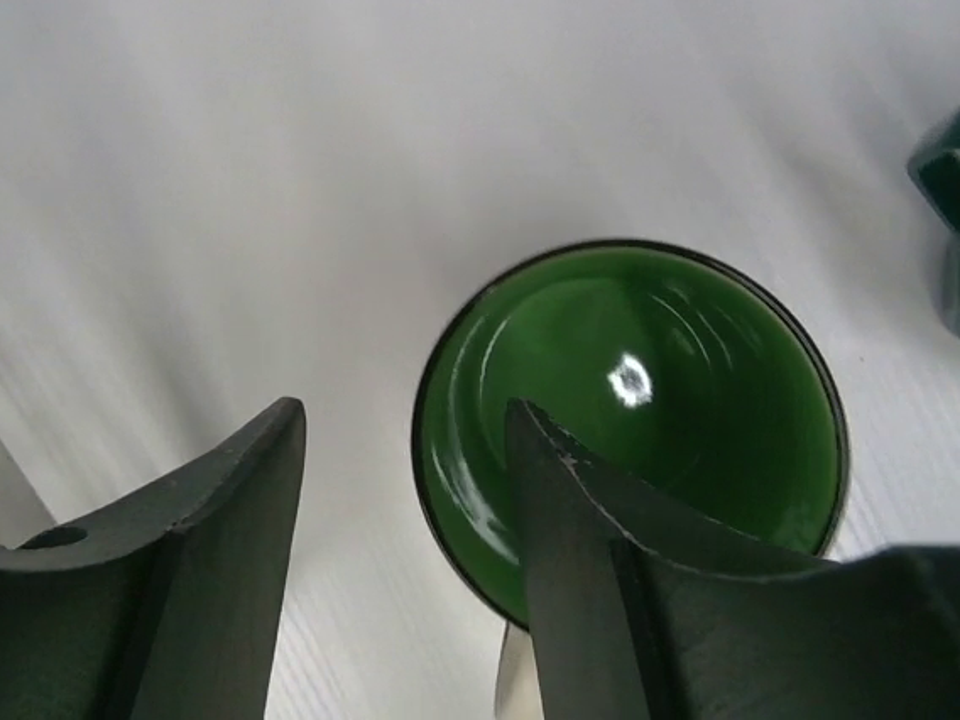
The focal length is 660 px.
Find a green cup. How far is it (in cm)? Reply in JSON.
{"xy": [676, 369], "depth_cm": 17.8}
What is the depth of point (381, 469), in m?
0.28
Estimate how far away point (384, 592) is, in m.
0.28
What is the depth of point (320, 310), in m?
0.28
